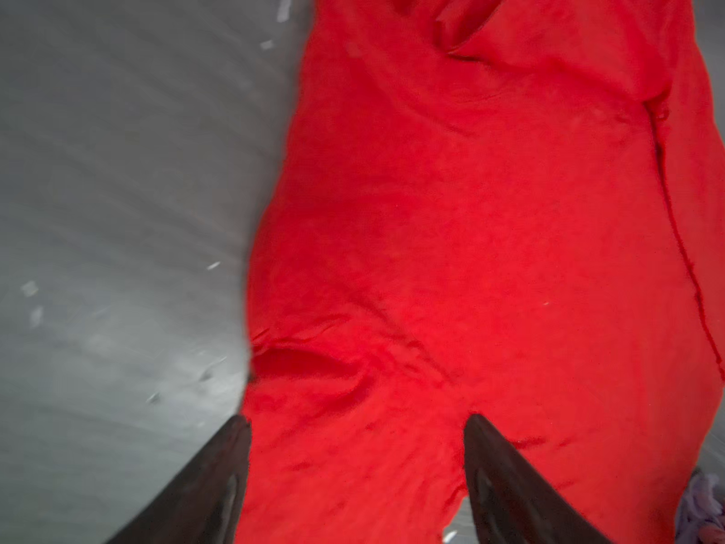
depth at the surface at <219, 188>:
141 mm
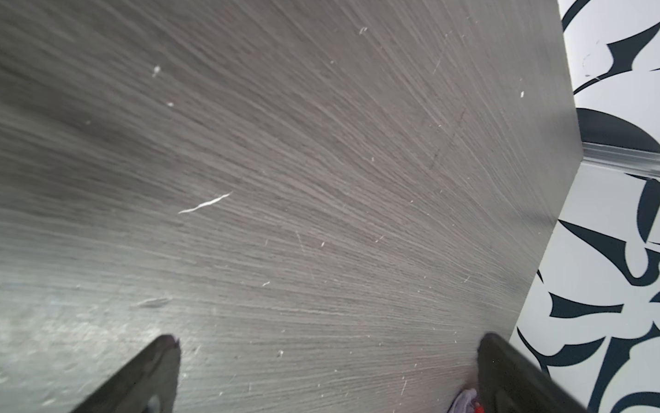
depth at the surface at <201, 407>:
178 mm
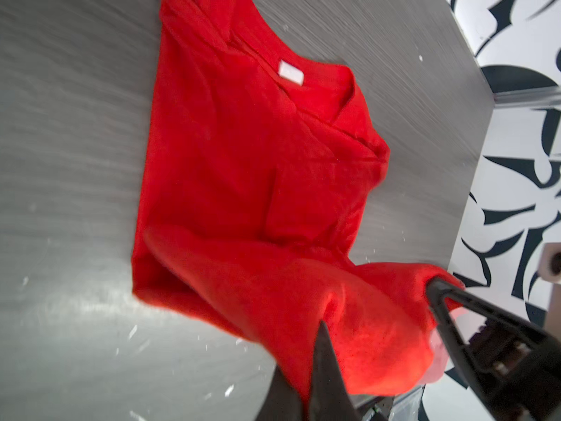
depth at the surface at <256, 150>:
241 mm
